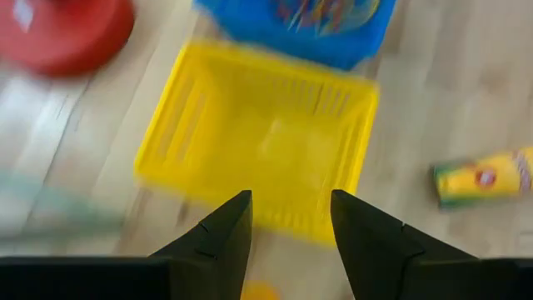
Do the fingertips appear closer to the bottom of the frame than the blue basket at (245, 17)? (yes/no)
yes
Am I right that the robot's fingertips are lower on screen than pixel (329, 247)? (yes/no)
no
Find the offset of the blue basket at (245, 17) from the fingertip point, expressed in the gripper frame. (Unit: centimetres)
left 2.9 centimeters / up 8.3 centimeters / forward 13.6 centimeters
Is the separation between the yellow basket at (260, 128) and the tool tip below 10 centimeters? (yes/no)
no
